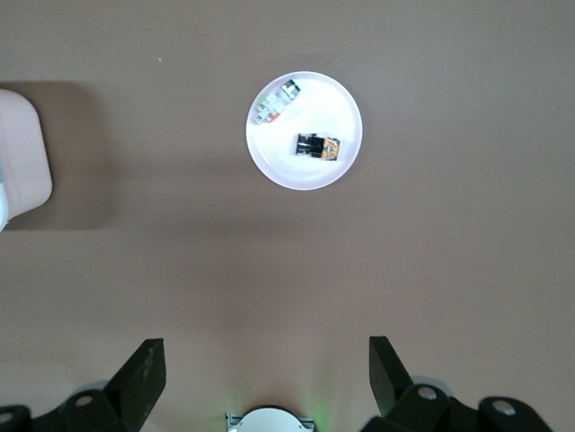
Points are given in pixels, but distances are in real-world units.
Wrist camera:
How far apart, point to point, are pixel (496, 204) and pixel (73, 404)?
Around 64 centimetres, point to point.
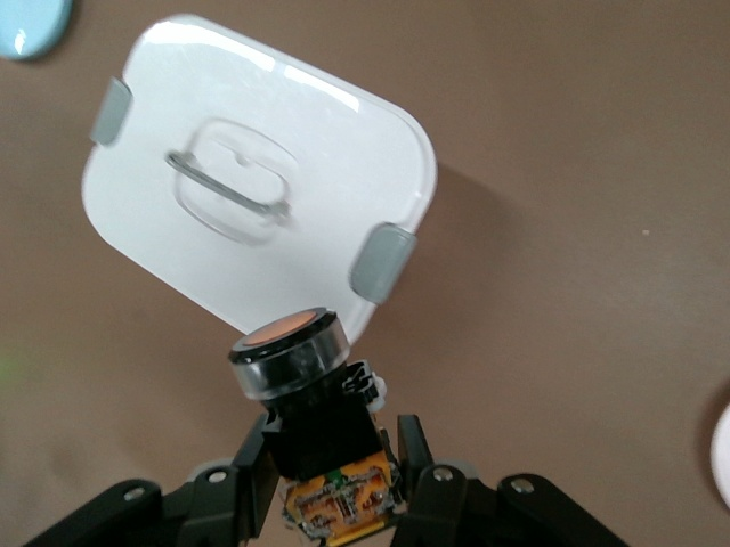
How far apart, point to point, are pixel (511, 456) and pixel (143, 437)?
Around 50 centimetres, point to point.
